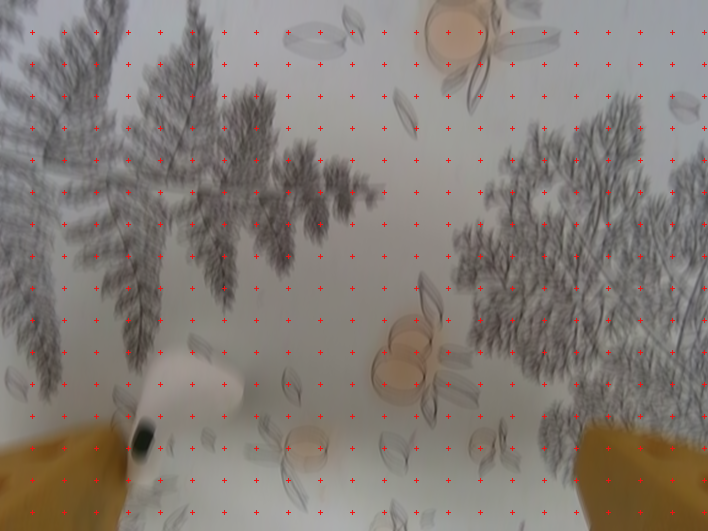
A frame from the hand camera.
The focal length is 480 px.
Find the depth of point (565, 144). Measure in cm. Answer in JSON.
{"value_cm": 8.3}
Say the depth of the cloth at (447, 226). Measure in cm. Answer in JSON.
{"value_cm": 8.5}
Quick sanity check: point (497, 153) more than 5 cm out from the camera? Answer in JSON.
{"value": true}
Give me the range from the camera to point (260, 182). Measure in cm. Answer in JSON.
{"value_cm": 8.1}
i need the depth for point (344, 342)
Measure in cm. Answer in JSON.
{"value_cm": 9.0}
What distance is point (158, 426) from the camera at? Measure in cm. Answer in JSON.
{"value_cm": 8.5}
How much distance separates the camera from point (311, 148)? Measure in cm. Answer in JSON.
{"value_cm": 8.0}
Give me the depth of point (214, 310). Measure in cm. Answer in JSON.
{"value_cm": 8.7}
